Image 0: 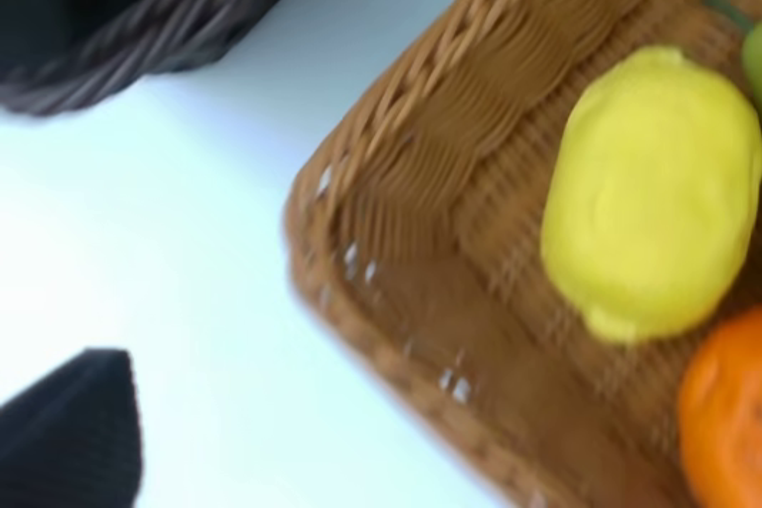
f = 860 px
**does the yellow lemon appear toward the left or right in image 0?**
right

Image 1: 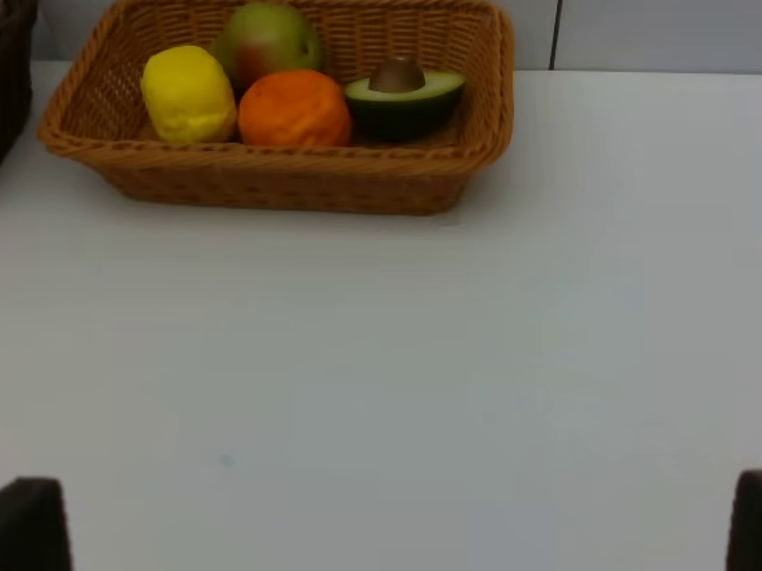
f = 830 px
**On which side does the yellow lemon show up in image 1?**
left

